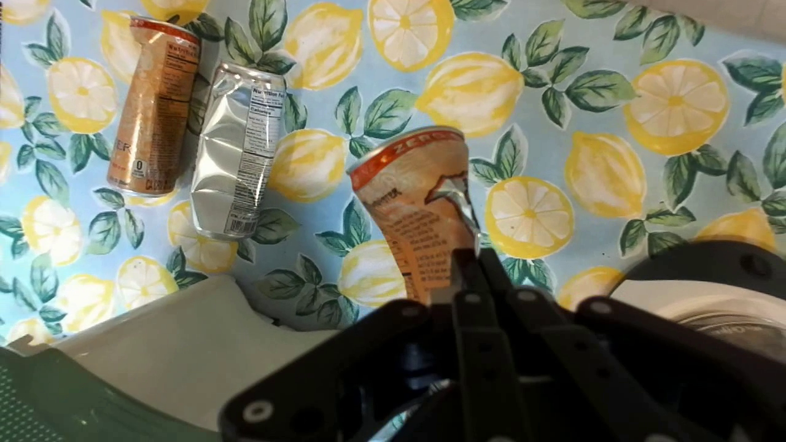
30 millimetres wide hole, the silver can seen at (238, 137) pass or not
no

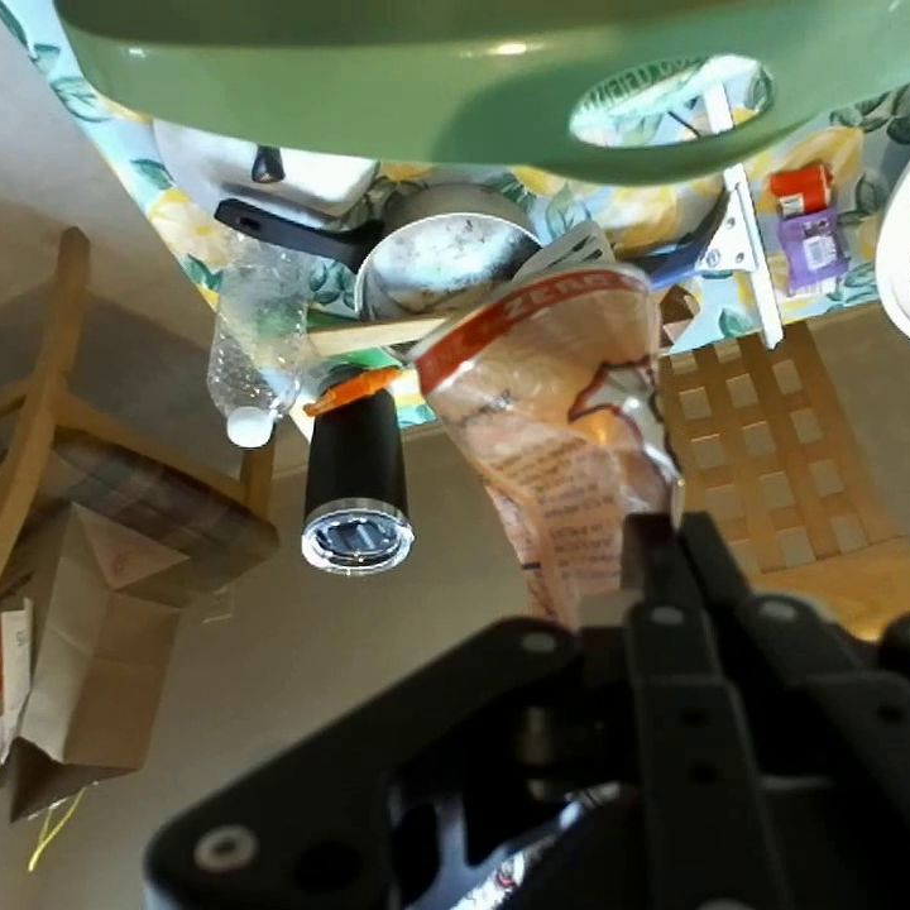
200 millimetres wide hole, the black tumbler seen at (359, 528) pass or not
yes

